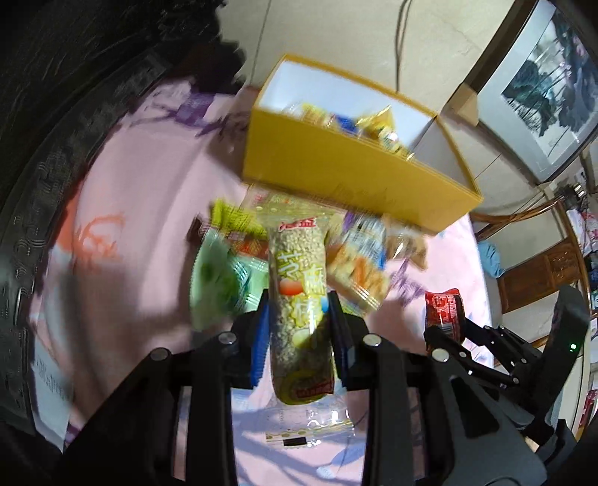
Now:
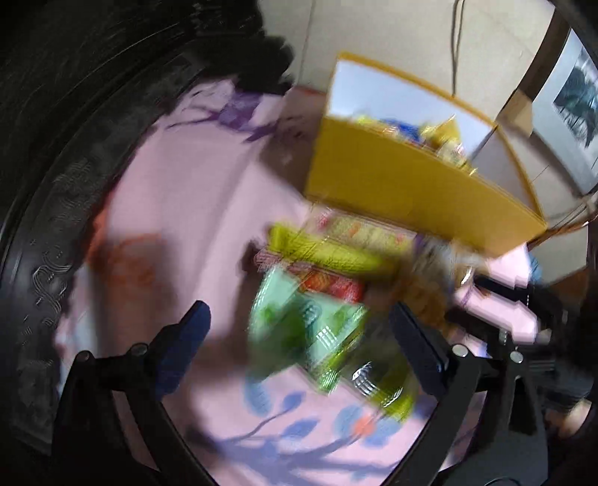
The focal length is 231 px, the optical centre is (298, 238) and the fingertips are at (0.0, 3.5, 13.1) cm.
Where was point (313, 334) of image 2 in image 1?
[245, 292]
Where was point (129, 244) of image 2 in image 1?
[96, 223]
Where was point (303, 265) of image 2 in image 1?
[238, 236]
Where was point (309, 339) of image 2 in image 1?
[242, 296]
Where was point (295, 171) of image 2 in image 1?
[236, 159]
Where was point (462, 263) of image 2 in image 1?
[394, 235]
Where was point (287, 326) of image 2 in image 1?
[221, 284]
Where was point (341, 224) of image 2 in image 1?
[274, 202]
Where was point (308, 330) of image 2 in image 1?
[241, 288]
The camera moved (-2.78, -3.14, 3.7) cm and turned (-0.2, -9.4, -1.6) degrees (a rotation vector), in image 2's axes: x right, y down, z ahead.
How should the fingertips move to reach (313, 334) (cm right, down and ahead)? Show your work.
In image 1: (245, 292)
Lens distortion: too large to triangulate
Estimated depth ≈ 17.2 cm
Right of the camera ≈ 1.2 cm
Down from the camera ≈ 7.6 cm
Offset = (right, down, depth) - fingertips = (1.2, 7.6, 17.2) - (0.0, 3.5, 13.1) = (1.2, 4.1, 4.1) cm
Between the fingers? no
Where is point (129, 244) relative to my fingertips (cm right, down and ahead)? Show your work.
In image 1: (96, 223)
Lens distortion: too large to triangulate
Estimated depth ≈ 20.0 cm
Right of the camera ≈ -18.3 cm
Down from the camera ≈ 0.6 cm
Offset = (right, down, depth) - fingertips = (-18.3, 0.6, 20.0) - (0.0, 3.5, 13.1) = (-18.3, -2.9, 6.9) cm
Between the fingers? no
